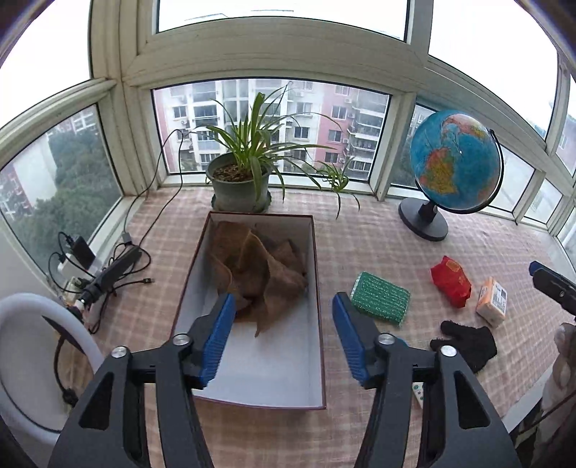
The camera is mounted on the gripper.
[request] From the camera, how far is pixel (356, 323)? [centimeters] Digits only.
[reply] 8.6
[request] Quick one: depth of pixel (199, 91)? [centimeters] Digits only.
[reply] 43.7
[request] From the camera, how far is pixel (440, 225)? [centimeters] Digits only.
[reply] 53.7
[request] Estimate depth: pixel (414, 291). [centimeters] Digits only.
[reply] 40.2
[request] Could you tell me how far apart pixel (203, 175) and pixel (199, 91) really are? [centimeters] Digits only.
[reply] 25.5
